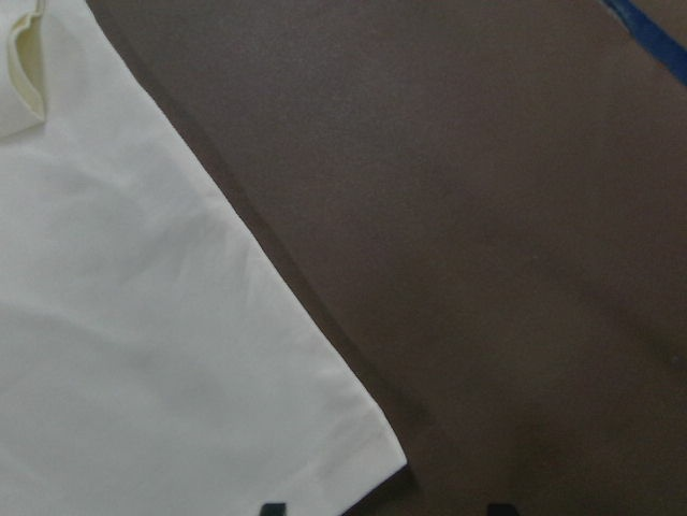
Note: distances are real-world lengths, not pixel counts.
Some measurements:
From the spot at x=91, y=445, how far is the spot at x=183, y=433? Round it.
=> approximately 4 cm
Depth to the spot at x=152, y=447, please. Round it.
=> approximately 18 cm
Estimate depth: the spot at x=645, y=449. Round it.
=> approximately 15 cm
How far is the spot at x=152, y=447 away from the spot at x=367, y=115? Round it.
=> approximately 15 cm
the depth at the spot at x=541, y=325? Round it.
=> approximately 17 cm
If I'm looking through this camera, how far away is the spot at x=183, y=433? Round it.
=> approximately 18 cm
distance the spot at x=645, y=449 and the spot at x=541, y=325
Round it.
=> approximately 5 cm
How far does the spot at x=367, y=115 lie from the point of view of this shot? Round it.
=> approximately 20 cm
